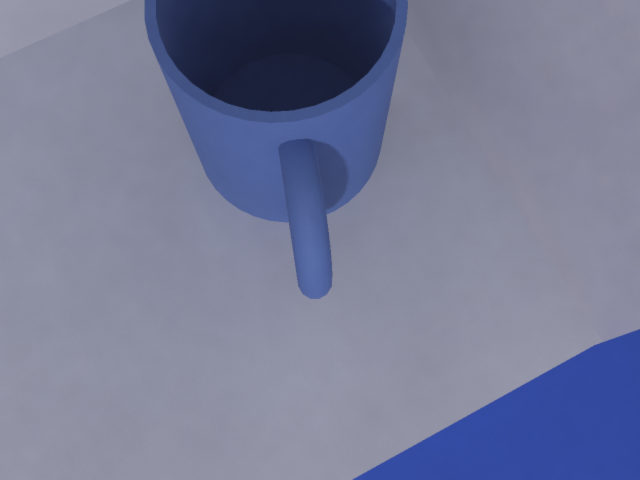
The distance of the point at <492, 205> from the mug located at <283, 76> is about 3.5 in.
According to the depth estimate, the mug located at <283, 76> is 10.5 in from the camera.
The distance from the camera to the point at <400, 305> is 9.8 in.
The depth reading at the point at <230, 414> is 9.4 in.
